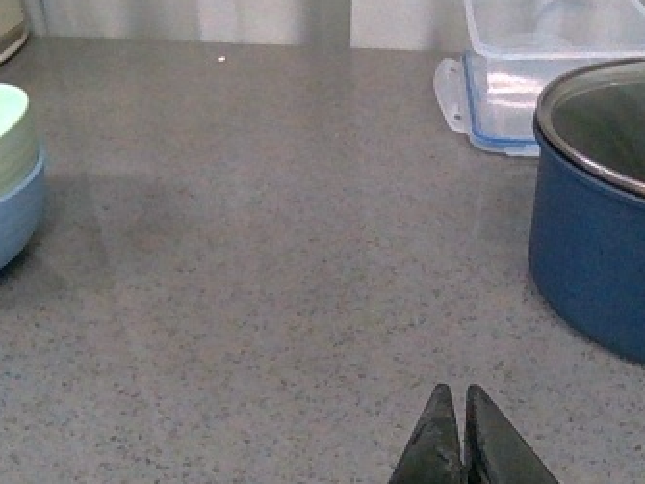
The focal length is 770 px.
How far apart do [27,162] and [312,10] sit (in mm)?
407

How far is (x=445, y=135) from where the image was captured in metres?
0.535

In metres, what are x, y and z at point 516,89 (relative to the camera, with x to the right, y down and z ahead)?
(0.127, -0.100, 0.494)

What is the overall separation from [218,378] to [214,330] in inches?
1.34

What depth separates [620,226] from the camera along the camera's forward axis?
11.64 inches

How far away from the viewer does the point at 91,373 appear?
1.105 ft

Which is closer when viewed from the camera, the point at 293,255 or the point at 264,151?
the point at 293,255

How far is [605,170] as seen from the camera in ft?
0.959

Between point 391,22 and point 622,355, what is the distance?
45.2cm

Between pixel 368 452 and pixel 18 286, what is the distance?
209 mm

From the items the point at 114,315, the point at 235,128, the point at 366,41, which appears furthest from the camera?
the point at 366,41

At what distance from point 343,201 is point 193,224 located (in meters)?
0.089

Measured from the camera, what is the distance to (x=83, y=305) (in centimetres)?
38.0

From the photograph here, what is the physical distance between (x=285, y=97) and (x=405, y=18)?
15.9cm

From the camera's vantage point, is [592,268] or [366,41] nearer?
[592,268]

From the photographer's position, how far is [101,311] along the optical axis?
37.5cm

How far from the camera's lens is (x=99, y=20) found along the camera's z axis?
2.465ft

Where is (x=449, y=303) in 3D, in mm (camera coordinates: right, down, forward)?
(62, 30, 369)

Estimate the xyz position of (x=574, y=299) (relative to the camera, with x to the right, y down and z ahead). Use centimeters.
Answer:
(11.3, 2.6, 33.6)

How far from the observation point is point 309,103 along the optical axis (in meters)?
0.599

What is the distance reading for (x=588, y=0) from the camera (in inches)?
25.52

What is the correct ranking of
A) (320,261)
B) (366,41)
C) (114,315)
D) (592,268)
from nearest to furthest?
(592,268) → (114,315) → (320,261) → (366,41)

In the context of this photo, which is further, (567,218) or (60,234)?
(60,234)
